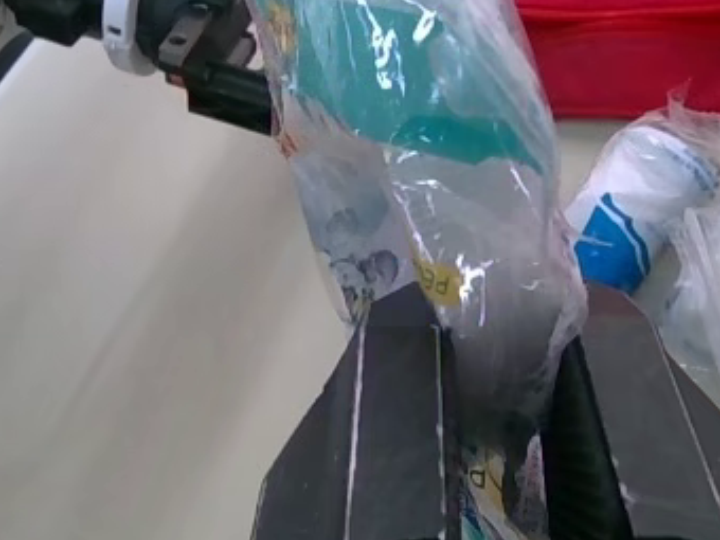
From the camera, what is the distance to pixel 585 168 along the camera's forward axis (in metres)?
0.304

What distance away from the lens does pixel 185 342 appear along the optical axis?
38.8 centimetres

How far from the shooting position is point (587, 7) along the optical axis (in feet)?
1.077

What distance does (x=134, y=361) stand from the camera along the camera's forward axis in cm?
40.3

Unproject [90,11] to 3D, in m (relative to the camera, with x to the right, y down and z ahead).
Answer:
(-0.114, -0.109, 0.351)

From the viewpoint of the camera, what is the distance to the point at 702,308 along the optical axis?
0.216m

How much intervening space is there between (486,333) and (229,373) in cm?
29.6

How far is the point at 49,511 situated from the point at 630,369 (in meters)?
0.365

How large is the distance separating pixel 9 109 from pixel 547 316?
0.721m

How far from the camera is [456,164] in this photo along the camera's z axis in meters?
0.075

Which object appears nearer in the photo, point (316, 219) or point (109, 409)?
point (316, 219)

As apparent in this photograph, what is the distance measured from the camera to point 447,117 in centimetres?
7.5

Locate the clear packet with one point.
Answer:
(392, 68)

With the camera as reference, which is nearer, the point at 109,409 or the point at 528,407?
the point at 528,407

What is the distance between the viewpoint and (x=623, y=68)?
1.003 ft

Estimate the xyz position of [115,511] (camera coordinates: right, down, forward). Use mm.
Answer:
(-103, 102, 354)

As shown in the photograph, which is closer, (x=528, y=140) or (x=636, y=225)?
(x=528, y=140)
